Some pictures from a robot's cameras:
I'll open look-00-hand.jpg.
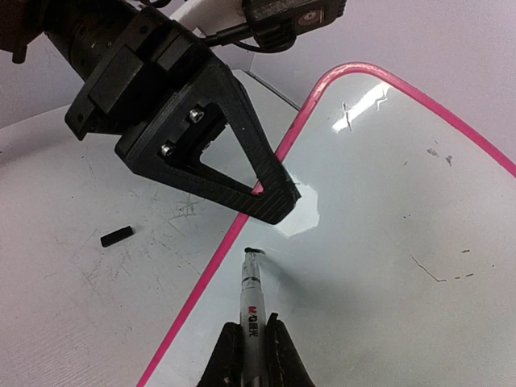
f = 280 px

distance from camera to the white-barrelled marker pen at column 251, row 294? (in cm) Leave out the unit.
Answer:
10.9
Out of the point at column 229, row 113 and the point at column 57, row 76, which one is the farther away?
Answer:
point at column 57, row 76
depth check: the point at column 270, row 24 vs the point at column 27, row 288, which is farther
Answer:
point at column 27, row 288
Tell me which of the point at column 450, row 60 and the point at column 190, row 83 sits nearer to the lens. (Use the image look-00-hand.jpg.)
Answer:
point at column 190, row 83
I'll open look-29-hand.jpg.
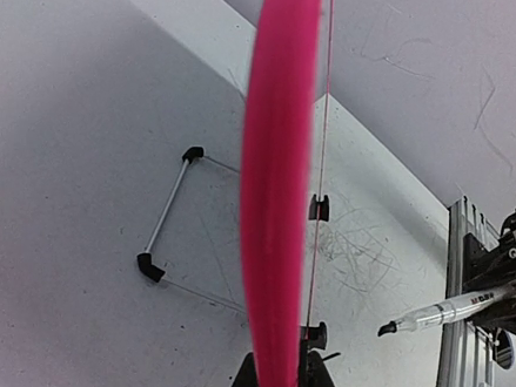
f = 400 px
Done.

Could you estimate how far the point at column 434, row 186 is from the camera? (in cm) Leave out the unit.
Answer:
73.3
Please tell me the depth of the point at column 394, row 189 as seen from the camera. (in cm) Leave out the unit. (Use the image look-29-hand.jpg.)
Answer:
62.5
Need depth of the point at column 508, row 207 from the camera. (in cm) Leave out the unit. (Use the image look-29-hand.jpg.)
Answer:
68.4
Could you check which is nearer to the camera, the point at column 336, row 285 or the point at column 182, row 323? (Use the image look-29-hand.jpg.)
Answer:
point at column 182, row 323
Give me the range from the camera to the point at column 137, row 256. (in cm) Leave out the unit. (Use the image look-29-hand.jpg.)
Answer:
30.6
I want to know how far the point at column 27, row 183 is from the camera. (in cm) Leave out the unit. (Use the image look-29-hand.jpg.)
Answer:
28.3
